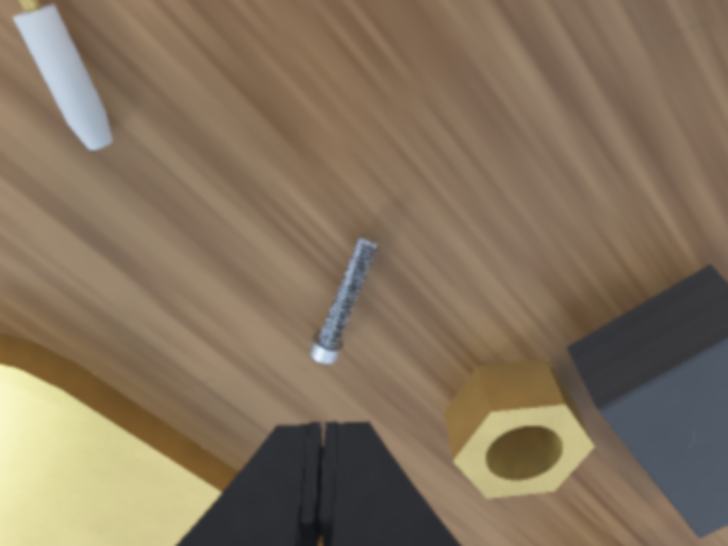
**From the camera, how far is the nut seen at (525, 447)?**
About 21.5 cm.

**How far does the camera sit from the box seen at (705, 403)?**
About 17.9 cm from the camera.

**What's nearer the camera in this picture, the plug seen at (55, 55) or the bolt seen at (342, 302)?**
The plug is in front.

